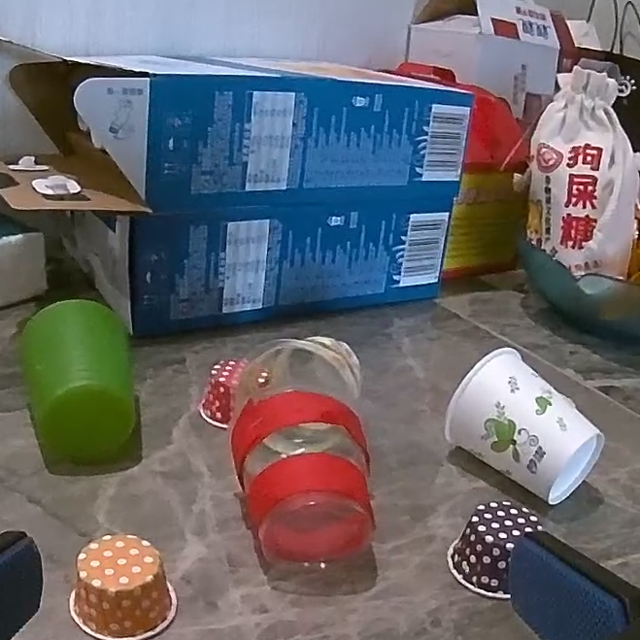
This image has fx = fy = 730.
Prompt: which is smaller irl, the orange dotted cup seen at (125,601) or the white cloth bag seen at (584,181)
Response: the orange dotted cup

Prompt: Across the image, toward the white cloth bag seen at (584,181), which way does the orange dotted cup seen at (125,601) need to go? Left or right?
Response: right

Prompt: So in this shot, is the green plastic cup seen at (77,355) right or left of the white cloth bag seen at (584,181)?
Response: left

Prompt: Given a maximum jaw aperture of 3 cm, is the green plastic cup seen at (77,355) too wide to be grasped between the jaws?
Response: yes

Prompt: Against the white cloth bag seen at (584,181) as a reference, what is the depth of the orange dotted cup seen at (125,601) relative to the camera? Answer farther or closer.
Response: closer

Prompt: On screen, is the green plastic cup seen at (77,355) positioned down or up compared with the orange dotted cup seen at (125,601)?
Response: up

